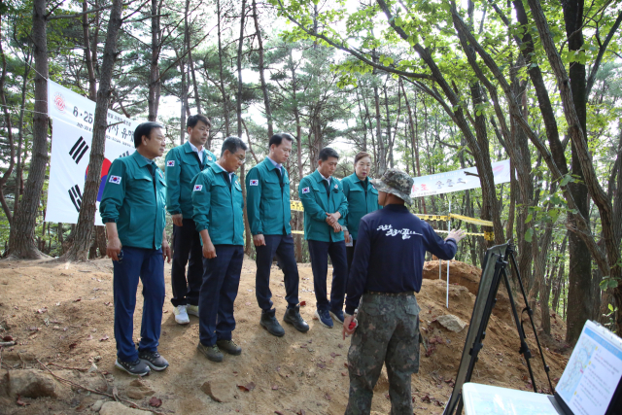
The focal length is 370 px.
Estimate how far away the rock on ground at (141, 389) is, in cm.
290.2
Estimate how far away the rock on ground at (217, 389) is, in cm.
311.3
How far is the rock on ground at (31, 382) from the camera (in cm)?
268.0
